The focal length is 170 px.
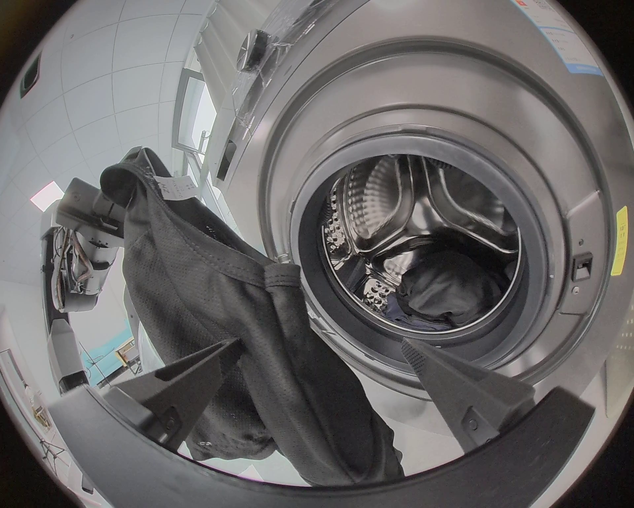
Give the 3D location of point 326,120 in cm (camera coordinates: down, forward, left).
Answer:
(-12.8, 14.0, -0.9)

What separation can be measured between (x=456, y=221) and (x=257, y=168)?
0.409 meters

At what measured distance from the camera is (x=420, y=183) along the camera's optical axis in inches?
13.14

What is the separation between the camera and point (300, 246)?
0.855 feet

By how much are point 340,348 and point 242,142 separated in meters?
0.414

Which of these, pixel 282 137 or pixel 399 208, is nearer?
pixel 282 137

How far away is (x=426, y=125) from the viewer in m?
0.093

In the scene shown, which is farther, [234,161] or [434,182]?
[434,182]

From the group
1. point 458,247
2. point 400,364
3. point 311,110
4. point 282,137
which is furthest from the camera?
point 458,247

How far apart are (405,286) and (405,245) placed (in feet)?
0.389

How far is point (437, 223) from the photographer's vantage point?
0.346 meters

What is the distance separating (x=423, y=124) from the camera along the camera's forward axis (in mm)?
94

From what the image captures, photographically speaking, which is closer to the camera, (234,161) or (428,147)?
(428,147)

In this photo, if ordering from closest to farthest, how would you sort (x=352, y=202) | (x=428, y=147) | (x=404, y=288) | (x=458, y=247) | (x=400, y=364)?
(x=428, y=147), (x=400, y=364), (x=458, y=247), (x=404, y=288), (x=352, y=202)

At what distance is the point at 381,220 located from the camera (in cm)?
45.7

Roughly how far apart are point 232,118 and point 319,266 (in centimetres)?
28.6

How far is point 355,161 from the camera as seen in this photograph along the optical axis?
13.9 centimetres

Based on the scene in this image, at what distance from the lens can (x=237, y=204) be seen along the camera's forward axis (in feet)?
1.048

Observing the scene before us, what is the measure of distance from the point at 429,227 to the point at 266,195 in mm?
367

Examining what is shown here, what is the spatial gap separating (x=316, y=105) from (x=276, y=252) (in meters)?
0.242

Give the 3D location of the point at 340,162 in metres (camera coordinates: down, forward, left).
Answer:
(-0.085, 0.148, -0.022)

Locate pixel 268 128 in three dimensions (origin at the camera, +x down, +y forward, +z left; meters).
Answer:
(-0.153, 0.177, 0.059)

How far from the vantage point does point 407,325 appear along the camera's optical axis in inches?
11.37
